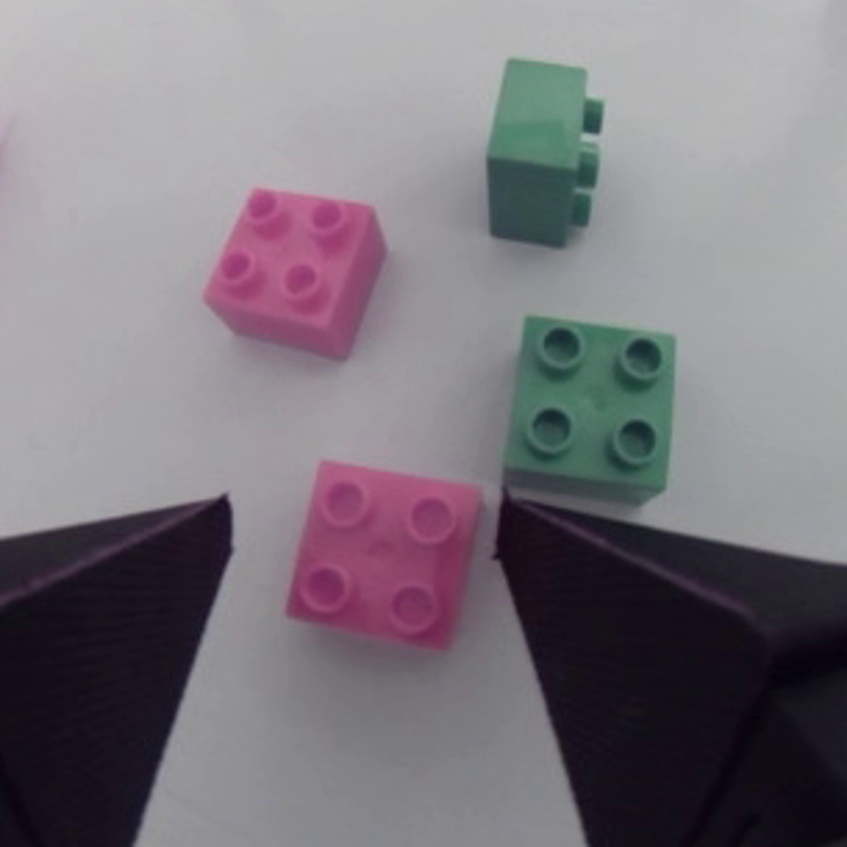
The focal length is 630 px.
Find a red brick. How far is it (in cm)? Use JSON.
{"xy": [390, 554], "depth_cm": 11.0}
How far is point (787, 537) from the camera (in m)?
0.110
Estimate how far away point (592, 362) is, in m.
0.116
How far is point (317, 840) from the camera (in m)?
0.106
